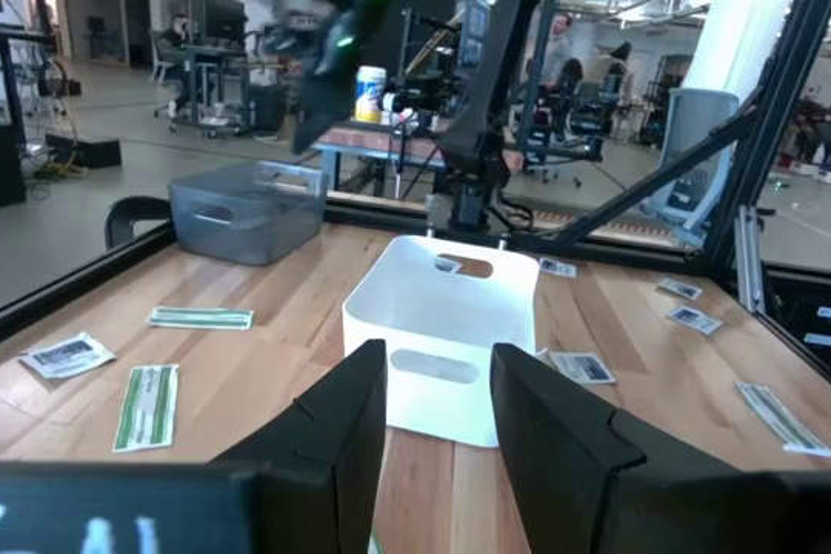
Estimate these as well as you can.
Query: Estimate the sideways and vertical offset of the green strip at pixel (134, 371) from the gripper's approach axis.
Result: left 21.8 cm; down 13.9 cm
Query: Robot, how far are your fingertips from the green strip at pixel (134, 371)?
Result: 35.1 cm
